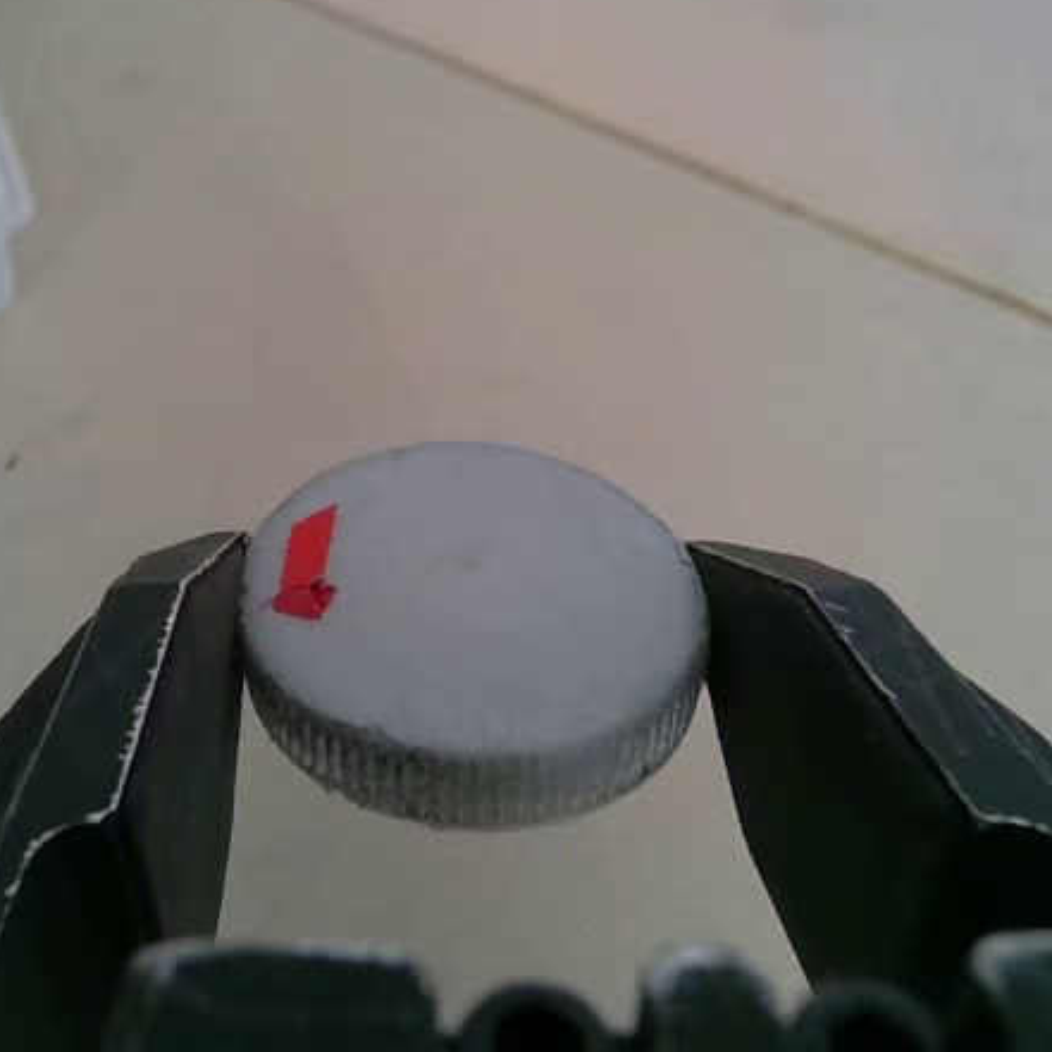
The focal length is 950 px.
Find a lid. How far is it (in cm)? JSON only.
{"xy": [473, 621], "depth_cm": 8.7}
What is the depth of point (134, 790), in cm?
6.1
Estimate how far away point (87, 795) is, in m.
0.060
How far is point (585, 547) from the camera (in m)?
0.095
